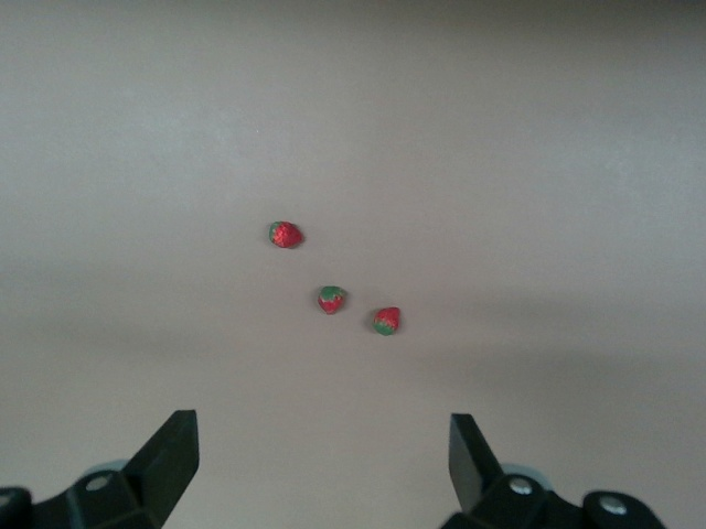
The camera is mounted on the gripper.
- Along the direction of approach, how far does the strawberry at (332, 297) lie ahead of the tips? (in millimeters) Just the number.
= 361
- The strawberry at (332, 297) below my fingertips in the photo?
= no
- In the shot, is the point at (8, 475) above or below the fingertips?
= below
